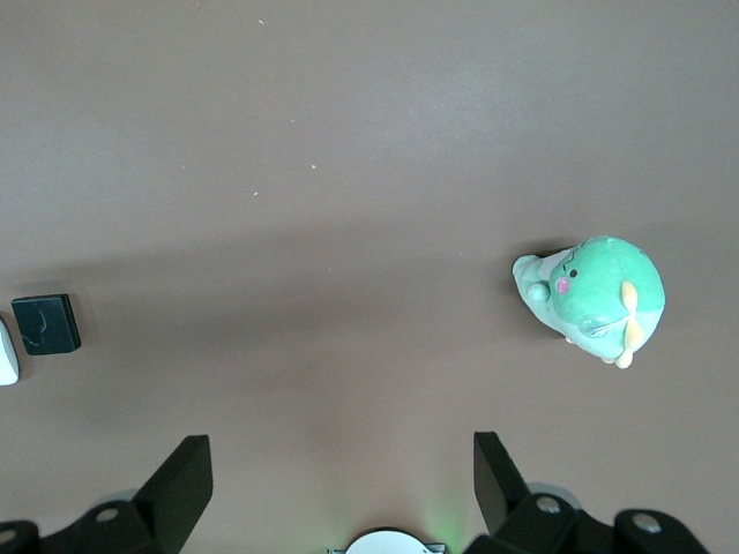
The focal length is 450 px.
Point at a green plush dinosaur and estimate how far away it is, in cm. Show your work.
Position in the image: (594, 294)
Endpoints: (559, 332), (625, 241)
Apparent size = √((625 − 559)² + (332 − 241)²) = 112 px
Actual size ≈ 11.1 cm
Depth = focal length × actual size ÷ apparent size = 450 × 11.1 ÷ 112 = 44.6 cm
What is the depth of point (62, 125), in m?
0.561
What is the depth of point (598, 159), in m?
0.546
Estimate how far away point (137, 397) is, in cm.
65.8
